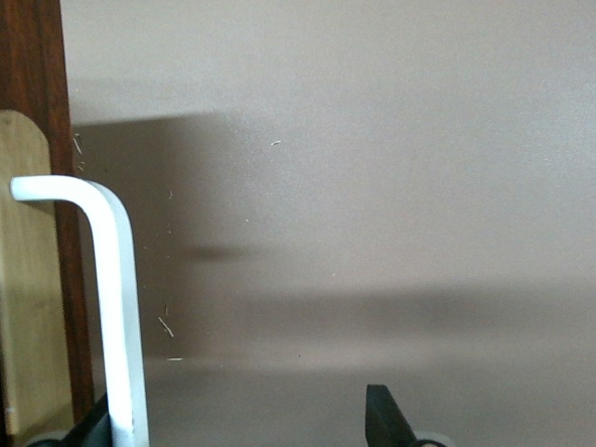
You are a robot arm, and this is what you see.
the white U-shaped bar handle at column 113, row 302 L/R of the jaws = Left.
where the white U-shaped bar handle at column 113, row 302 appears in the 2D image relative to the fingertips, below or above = Above.
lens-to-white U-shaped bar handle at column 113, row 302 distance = 11.8 centimetres.
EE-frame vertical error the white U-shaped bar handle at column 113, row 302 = Up by 4.9 centimetres.
